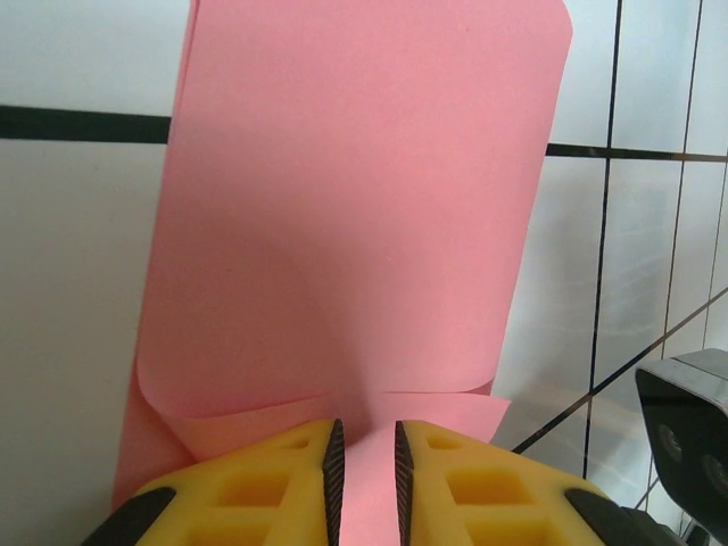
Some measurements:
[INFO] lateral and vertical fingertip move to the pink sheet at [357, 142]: left by 0.2 cm; up by 5.6 cm
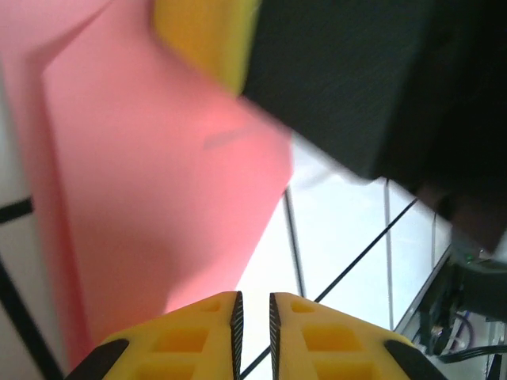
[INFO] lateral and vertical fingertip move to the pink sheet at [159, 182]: left by 3.0 cm; up by 3.2 cm
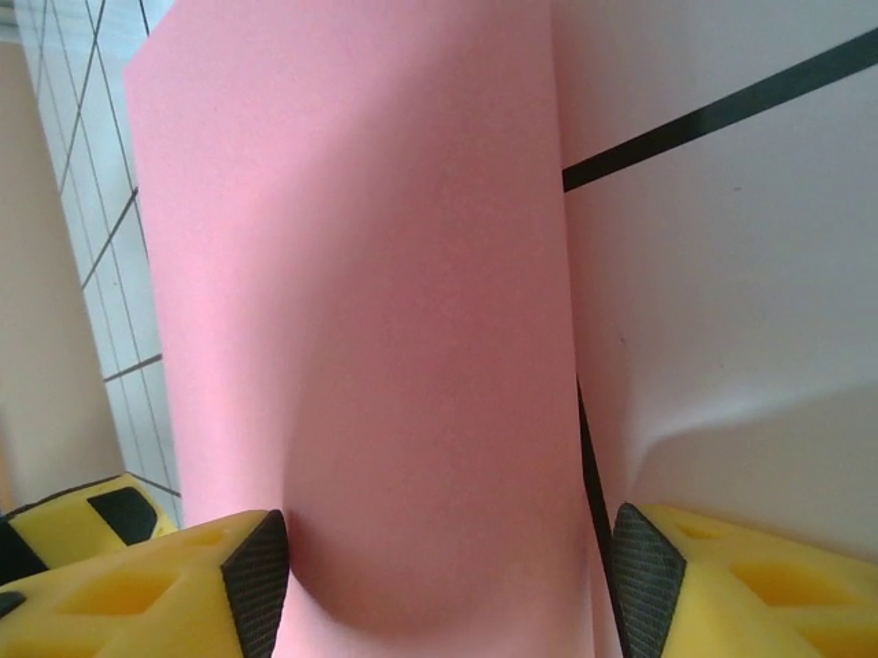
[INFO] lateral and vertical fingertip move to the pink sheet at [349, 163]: left by 1.6 cm; up by 5.8 cm
